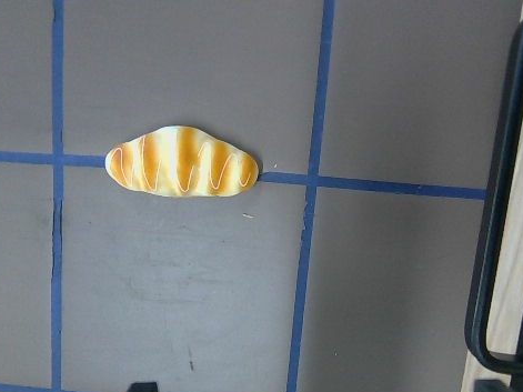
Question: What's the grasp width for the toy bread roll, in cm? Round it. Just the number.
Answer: 6

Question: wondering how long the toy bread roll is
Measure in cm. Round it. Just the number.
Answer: 14

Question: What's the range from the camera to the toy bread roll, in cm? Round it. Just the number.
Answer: 47

